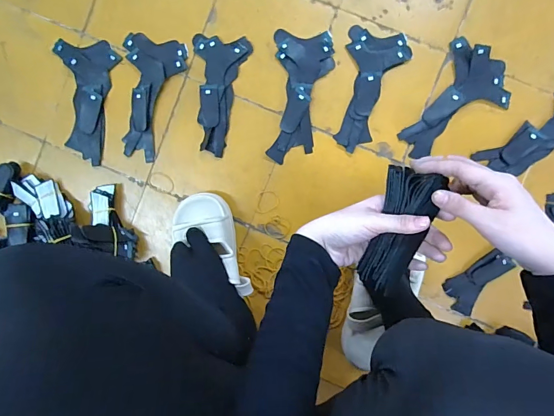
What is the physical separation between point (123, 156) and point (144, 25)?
22.3 cm

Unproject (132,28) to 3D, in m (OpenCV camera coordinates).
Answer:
(-0.245, -0.304, 0.623)

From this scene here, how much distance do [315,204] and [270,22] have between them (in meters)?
0.317

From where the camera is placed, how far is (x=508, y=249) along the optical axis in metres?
0.323

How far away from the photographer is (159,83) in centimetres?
62.6

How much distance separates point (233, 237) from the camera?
2.026ft

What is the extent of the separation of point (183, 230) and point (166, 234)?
0.069 meters

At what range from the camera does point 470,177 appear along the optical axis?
1.133 ft

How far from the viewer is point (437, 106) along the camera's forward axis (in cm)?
60.9

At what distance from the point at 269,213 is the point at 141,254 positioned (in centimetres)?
23.8

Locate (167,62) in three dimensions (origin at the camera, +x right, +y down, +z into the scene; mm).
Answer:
(-187, -247, 625)

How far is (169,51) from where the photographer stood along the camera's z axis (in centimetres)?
62.7

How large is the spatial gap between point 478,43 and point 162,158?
56.2 centimetres

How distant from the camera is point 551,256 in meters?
0.315

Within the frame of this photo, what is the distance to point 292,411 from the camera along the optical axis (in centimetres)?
32.9

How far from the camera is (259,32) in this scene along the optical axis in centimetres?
62.2

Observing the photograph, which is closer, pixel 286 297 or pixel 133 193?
pixel 286 297

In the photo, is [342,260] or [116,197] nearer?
[342,260]

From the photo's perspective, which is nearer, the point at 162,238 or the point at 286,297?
the point at 286,297

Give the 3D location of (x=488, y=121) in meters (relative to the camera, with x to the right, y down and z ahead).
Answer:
(0.350, -0.143, 0.611)

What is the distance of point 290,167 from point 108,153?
12.52 inches
